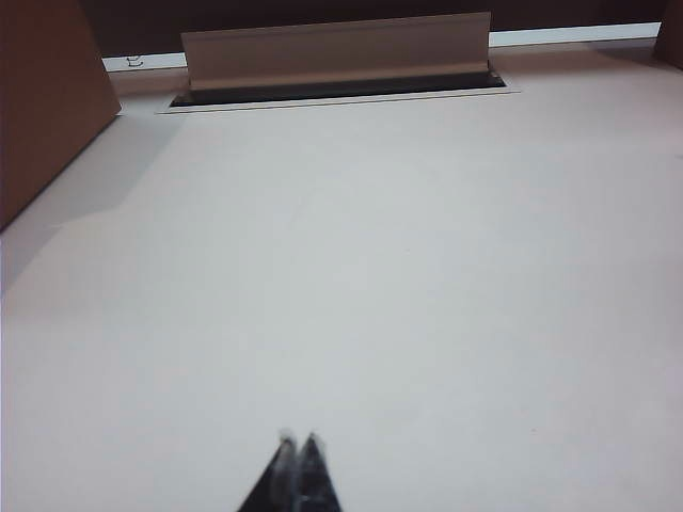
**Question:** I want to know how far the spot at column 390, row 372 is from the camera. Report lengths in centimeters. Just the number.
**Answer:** 24.3

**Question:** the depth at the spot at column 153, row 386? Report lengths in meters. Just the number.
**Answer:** 0.246

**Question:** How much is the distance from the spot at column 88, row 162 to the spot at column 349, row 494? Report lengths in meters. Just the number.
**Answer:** 0.392

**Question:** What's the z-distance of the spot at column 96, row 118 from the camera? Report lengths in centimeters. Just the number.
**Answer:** 48.7

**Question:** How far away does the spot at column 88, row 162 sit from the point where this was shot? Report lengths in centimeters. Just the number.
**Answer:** 44.9

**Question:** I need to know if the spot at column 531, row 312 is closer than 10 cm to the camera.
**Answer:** no

